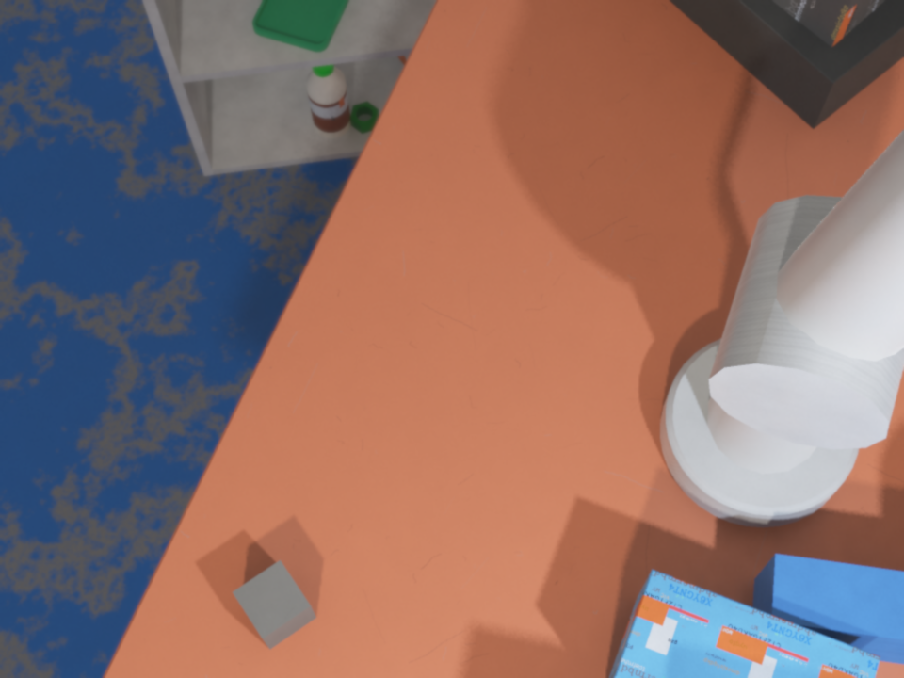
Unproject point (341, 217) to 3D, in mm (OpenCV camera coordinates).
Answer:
(-77, -85, 944)

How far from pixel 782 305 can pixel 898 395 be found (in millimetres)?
258

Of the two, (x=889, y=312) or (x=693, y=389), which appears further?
(x=693, y=389)

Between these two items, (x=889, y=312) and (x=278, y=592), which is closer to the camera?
(x=889, y=312)

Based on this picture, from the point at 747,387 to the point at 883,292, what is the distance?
0.377 ft

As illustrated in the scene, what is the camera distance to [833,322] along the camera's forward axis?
0.635 metres

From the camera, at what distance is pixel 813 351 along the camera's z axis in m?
0.656

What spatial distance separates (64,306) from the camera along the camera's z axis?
189.5cm

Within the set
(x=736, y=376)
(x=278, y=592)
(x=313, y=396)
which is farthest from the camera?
(x=313, y=396)

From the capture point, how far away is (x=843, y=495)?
2.825ft

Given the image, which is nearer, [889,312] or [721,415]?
[889,312]

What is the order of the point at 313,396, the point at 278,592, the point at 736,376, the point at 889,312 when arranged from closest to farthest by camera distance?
the point at 889,312 → the point at 736,376 → the point at 278,592 → the point at 313,396

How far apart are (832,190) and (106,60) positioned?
1399 millimetres

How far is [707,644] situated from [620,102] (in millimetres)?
411

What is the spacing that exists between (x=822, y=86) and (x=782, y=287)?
1.012 feet

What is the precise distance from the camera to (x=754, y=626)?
2.470 feet

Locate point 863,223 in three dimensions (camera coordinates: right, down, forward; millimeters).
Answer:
(176, -49, 580)

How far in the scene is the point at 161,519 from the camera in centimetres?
177.2

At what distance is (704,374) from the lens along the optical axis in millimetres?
857

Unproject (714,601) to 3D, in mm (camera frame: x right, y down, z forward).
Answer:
(147, 147, 759)

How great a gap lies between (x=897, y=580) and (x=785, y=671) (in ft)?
0.299

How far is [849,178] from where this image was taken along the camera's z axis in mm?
953

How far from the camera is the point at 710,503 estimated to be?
839mm
